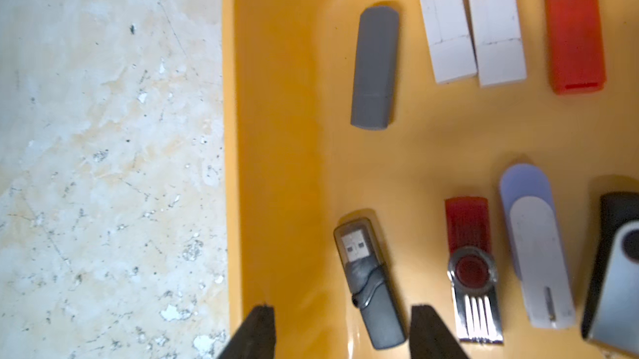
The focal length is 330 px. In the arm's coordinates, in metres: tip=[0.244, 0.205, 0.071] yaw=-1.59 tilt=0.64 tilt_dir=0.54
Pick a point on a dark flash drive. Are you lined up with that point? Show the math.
Dark flash drive: pixel (370, 281)
Spot straight below the gripper: (377, 265)
Error right in the picture: about -0.003 m
Error up in the picture: about -0.007 m
Picture right, in the arm's axes = (cos(yaw), sin(yaw)) = (cos(-1.59), sin(-1.59)) = (-0.019, -1.000)
Picture up, in the arm's axes = (-sin(yaw), cos(yaw)) = (1.000, -0.019)
Move = error right * picture right + error up * picture up = -0.003 * (-0.019, -1.000) + (-0.007) * (1.000, -0.019) = (-0.007, 0.003) m
Goal = tip + move = (0.244, 0.205) + (-0.007, 0.003) = (0.237, 0.208) m
Distance to move = sqrt((-0.007)^2 + 0.003^2) = 0.008 m
Lined up (within 0.02 m)? 0.008 < 0.02, so yes
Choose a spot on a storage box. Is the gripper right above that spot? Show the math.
Storage box: pixel (247, 104)
Spot straight below the gripper: (377, 265)
Error right in the picture: about -0.037 m
Error up in the picture: about 0.063 m
Picture right, in the arm's axes = (cos(yaw), sin(yaw)) = (cos(-1.59), sin(-1.59)) = (-0.019, -1.000)
Picture up, in the arm's axes = (-sin(yaw), cos(yaw)) = (1.000, -0.019)
Move = error right * picture right + error up * picture up = -0.037 * (-0.019, -1.000) + 0.063 * (1.000, -0.019) = (0.064, 0.036) m
Goal = tip + move = (0.244, 0.205) + (0.064, 0.036) = (0.308, 0.241) m
Distance to move = sqrt(0.064^2 + 0.036^2) = 0.073 m
Lined up (within 0.02 m)? 0.073 >= 0.02, so no
